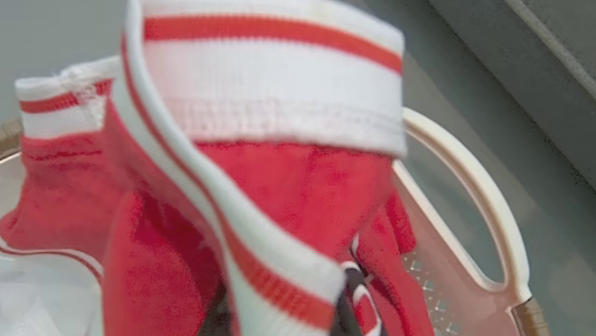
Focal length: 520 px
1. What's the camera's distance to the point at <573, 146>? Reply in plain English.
Approximately 42 cm.
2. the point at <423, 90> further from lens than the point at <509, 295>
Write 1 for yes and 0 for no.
1
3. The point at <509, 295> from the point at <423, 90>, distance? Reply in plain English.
It's about 28 cm.
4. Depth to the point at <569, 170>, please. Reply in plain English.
I'd say 48 cm.
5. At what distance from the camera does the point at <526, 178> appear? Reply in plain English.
It's about 47 cm away.
